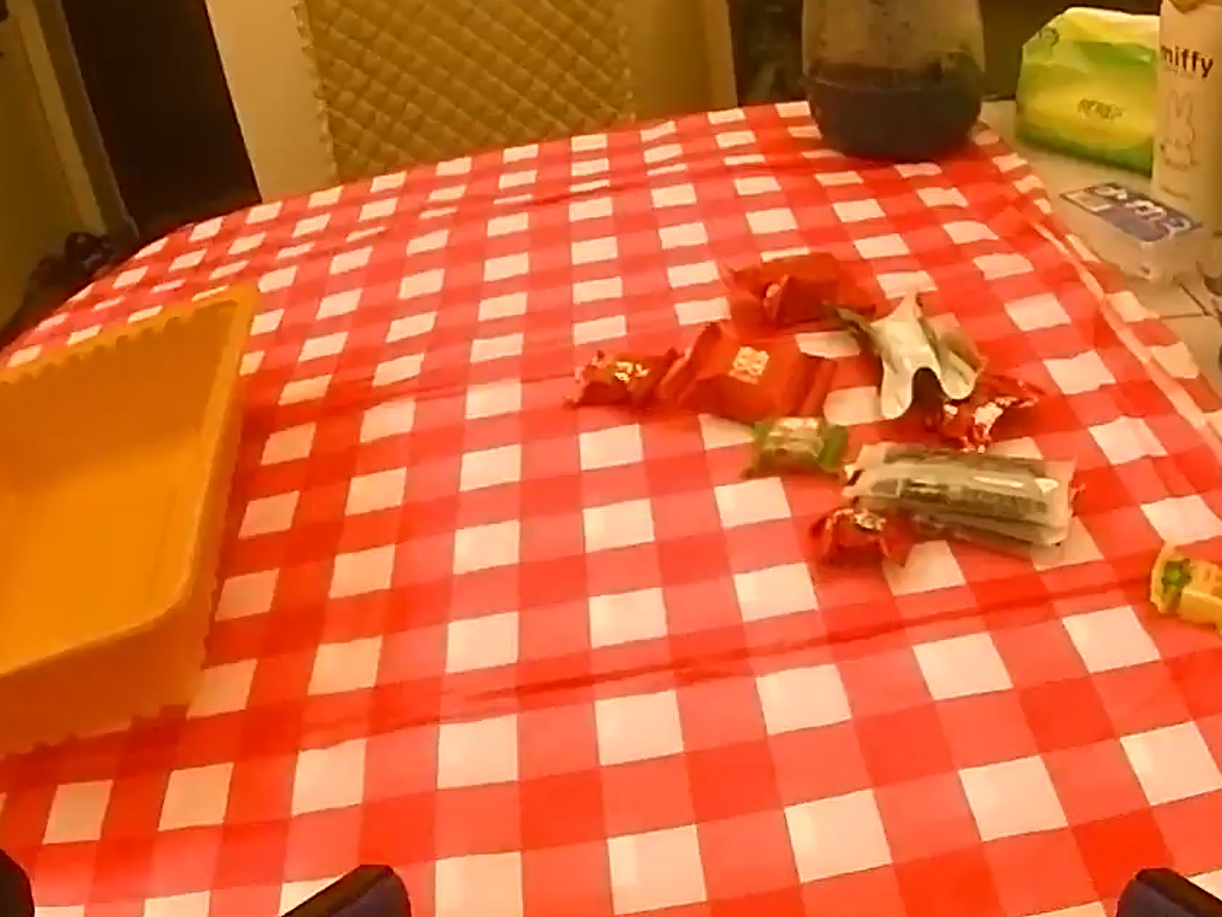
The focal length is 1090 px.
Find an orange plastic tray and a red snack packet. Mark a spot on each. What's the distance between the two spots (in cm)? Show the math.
Orange plastic tray: pixel (37, 565), depth ≈ 45.8 cm
Red snack packet: pixel (730, 375), depth ≈ 46.8 cm
Difference in the image plane ≈ 36.2 cm
Depth difference = 46.8 − 45.8 = 1.0 cm
Distance = √(difference in the image plane² + depth difference²) = √(36.2² + 1.0²) = 36.2 cm
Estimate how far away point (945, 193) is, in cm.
64.9
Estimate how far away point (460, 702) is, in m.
0.370
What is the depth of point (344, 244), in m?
0.688
